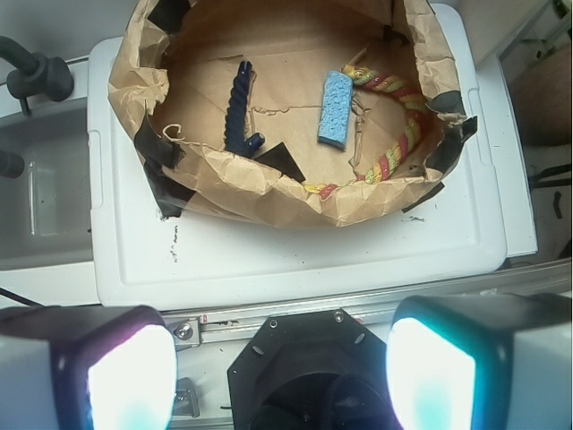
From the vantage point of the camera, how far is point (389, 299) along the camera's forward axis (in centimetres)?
28.3

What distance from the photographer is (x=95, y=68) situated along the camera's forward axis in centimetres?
31.1

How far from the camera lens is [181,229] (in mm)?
294

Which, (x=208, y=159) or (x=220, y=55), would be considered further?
(x=220, y=55)

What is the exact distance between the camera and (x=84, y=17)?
286mm

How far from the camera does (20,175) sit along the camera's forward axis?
310 mm

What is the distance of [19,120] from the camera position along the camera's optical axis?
31.3 centimetres

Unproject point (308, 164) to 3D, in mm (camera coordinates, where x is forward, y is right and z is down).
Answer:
(294, 36, -55)

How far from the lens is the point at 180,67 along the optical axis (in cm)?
30.6

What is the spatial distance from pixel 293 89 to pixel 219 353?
0.275m

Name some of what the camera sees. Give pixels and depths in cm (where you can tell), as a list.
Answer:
- multicoloured rope (394,152)
- black box (282,160): 28.0 cm

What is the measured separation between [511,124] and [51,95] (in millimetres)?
499

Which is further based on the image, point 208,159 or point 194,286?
point 194,286

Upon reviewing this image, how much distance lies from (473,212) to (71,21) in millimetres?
464

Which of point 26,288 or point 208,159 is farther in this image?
point 26,288

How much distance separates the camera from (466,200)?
28.8 cm

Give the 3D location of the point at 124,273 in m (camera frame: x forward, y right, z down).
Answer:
(0.292, -0.148, 0.055)

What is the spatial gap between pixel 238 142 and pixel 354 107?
12.5cm
